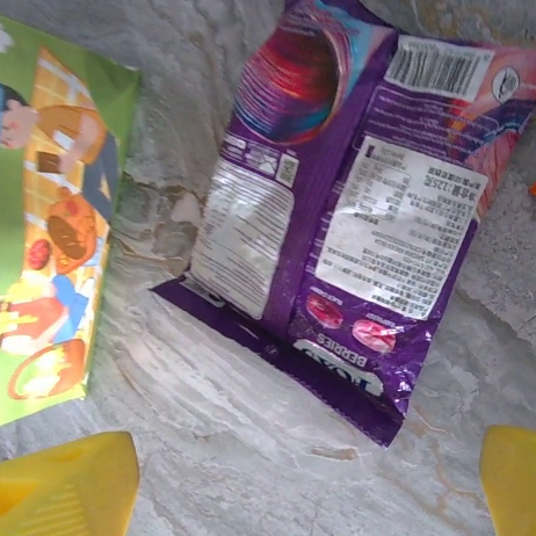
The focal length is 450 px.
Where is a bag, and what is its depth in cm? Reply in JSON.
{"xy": [33, 110], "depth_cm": 20.3}
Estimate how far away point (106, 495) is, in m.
0.08
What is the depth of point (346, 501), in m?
0.22
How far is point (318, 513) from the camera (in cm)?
22.7
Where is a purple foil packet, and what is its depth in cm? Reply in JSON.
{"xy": [374, 134], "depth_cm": 17.1}
